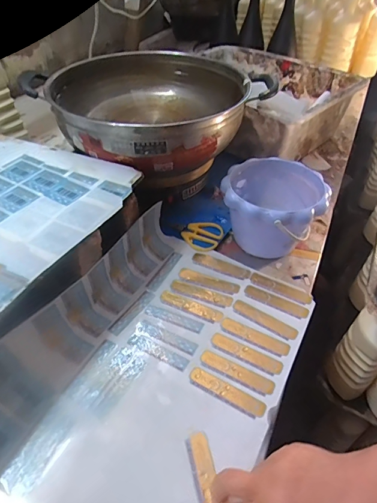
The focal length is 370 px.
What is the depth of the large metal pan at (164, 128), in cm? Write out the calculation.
Edges: (17, 82), (277, 82)
Physical span ≈ 45.9 cm
Apparent span = 277 − 17 = 260 px
Depth = focal length × physical span / apparent span = 370 × 45.9 / 260 = 65.3 cm
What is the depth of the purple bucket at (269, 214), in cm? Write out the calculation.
Edges: (220, 191), (331, 191)
Physical span ≈ 18.0 cm
Apparent span = 331 − 220 = 111 px
Depth = focal length × physical span / apparent span = 370 × 18.0 / 111 = 60.0 cm
